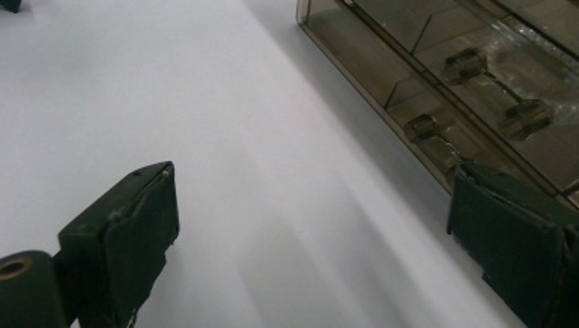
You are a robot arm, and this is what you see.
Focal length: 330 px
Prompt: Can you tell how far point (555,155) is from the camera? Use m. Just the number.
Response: 0.100

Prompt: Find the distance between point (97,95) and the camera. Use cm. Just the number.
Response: 16.2

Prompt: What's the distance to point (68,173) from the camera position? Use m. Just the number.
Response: 0.140

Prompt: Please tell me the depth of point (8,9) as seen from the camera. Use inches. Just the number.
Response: 7.5

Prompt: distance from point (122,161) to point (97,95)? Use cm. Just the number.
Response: 4.4

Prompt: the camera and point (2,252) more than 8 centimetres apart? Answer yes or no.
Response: yes

